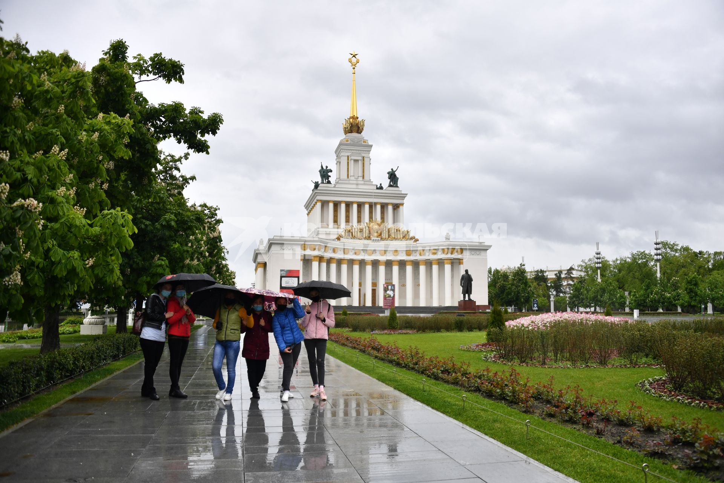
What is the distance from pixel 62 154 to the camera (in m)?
8.55

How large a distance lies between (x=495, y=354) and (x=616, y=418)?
10494 mm

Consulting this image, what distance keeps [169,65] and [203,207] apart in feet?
40.6

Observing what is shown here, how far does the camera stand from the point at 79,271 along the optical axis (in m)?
9.23

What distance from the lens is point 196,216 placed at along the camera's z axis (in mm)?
21812

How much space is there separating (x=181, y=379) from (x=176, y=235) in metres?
7.19

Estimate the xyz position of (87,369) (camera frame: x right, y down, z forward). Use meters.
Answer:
(-6.92, 3.21, 14.56)

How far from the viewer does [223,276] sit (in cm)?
5184

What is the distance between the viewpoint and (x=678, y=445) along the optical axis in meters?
7.30

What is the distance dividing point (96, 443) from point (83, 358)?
25.5 feet

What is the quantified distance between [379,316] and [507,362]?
79.5 feet

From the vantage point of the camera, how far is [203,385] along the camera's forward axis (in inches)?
504

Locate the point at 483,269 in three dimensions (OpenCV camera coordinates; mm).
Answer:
(15869, 3704, 75250)

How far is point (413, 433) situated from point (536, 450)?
66.6 inches

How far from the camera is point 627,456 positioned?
7055 millimetres

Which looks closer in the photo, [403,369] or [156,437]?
[156,437]

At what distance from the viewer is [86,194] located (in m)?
10.6

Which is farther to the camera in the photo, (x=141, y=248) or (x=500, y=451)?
(x=141, y=248)

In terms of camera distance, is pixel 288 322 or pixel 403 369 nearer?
pixel 288 322

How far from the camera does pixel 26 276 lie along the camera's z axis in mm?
8570

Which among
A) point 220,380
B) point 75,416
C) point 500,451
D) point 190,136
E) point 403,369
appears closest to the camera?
point 500,451

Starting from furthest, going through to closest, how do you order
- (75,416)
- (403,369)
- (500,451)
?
1. (403,369)
2. (75,416)
3. (500,451)

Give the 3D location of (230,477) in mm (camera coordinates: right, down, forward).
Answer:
(-1356, 2438, 5969)
